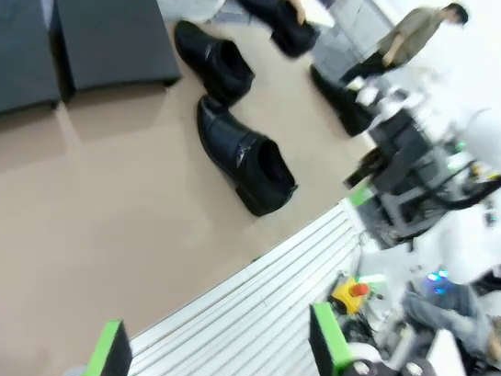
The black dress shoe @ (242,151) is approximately 10 cm in width.
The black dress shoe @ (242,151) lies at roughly 58 cm from the camera.
